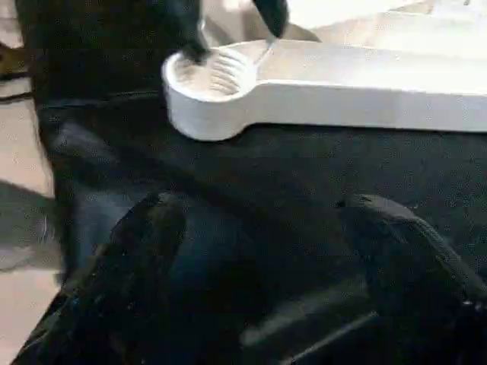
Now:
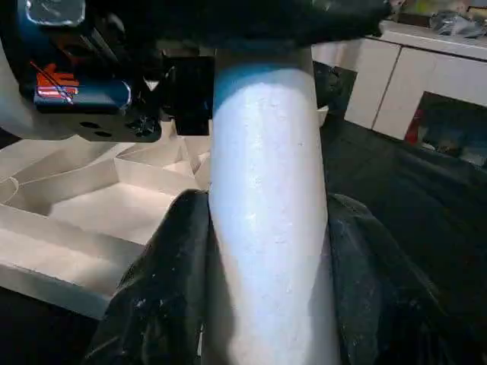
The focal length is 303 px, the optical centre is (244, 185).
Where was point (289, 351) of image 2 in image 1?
out of view
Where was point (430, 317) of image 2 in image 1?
on the gripper
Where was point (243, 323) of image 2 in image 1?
out of view
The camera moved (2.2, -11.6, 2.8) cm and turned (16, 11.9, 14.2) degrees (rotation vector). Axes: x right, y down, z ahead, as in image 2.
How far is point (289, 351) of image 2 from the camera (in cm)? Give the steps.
In image 1: out of view, so can't triangulate
Depth ≈ 8.2 cm
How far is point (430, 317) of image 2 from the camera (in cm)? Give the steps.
In image 1: it moves with the camera, so can't triangulate
Depth ≈ 6.0 cm
